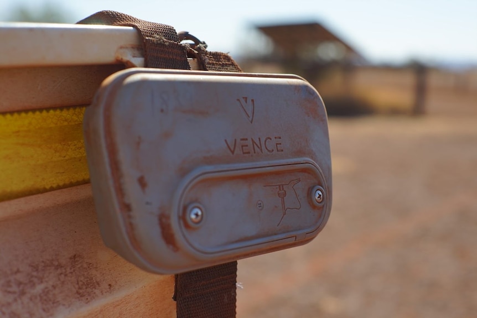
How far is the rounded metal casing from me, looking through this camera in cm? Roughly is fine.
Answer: Its depth is about 44 centimetres.
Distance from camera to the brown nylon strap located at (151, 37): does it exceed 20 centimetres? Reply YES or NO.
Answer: YES
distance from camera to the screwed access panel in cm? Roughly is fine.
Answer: 46 centimetres from the camera.
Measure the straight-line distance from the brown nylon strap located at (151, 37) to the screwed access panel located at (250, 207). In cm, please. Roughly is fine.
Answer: About 12 centimetres.
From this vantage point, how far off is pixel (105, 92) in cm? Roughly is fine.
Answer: 42 centimetres from the camera.
